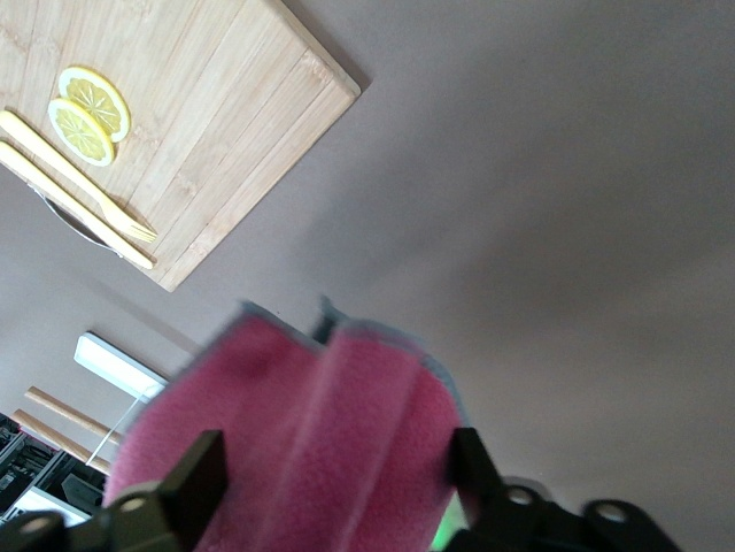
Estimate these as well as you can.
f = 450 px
Input: tool tip to the wooden board at column 231, row 89, in tool frame
No need to be exact. Reply in plain English.
Output: Approximately 3 in left, 7 in up and 6 in forward.
Input: End effector frame, image vertical: up or down toward the cloth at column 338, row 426? Reply in plain English.
Output: The answer is up.
